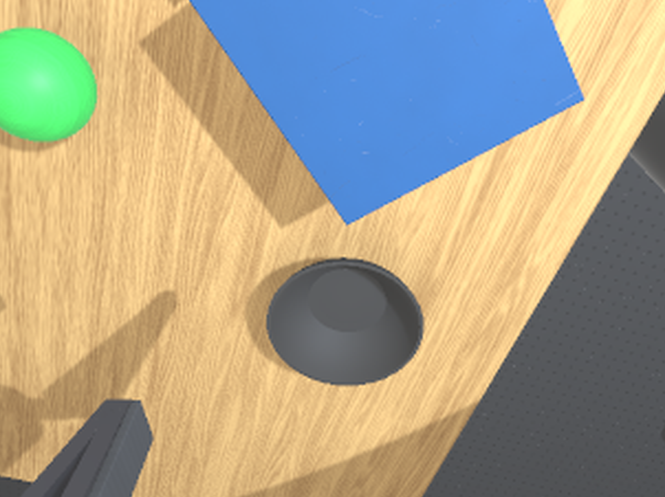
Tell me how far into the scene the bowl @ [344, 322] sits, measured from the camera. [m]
Approximately 0.487 metres.
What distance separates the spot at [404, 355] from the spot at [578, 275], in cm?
Roughly 90.4 centimetres in a straight line.
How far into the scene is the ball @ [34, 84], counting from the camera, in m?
About 0.343 metres.
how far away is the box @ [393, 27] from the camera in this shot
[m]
Depth: 0.290 metres.
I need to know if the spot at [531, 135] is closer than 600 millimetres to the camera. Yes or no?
yes
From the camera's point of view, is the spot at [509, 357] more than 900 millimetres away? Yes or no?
yes
